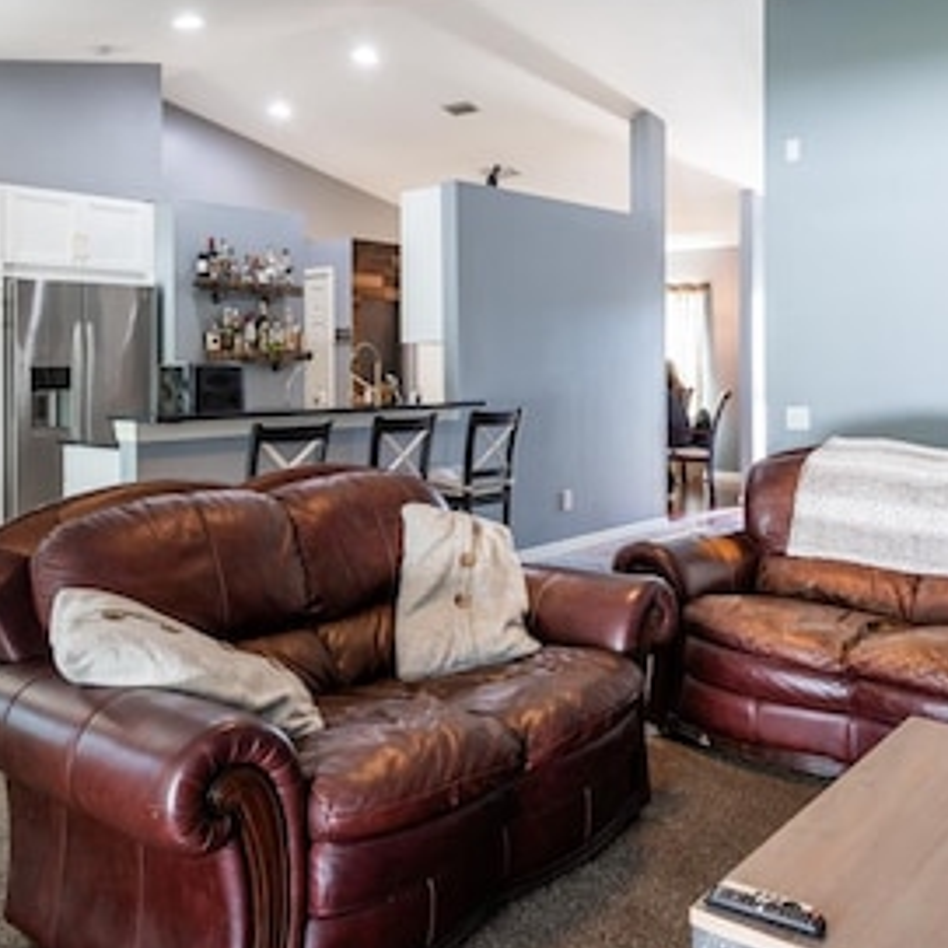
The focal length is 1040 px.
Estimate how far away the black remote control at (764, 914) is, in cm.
151.5
